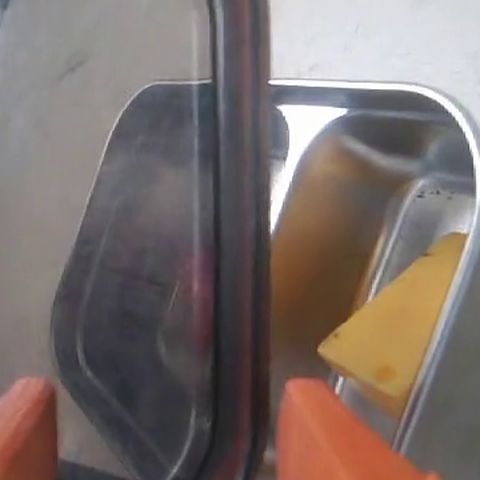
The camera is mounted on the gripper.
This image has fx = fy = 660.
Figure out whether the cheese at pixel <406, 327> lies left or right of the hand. right
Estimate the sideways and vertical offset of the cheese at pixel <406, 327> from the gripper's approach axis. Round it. 3 inches to the right; 1 inch down
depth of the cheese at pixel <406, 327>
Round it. roughly 8 inches
